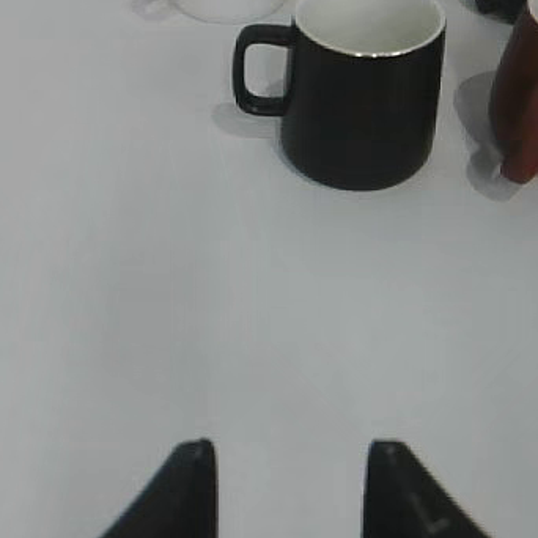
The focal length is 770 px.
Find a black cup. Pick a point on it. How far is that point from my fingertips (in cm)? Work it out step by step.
Where the fingertips would meet: pixel (288, 518), depth ≈ 12.0 cm
Black cup: pixel (357, 81), depth ≈ 38.6 cm
Forward = object depth − fingertip depth = 38.6 − 12.0 = 26.6 cm
Right of the fingertips ≈ 4.1 cm
Down from the fingertips ≈ -13.9 cm
Total distance = √(forward² + right² + down²) = √(26.6² + 4.1² + (-13.9)²) = 30.3 cm
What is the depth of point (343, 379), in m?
0.346
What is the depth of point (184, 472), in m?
0.104
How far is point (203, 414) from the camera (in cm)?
33.3
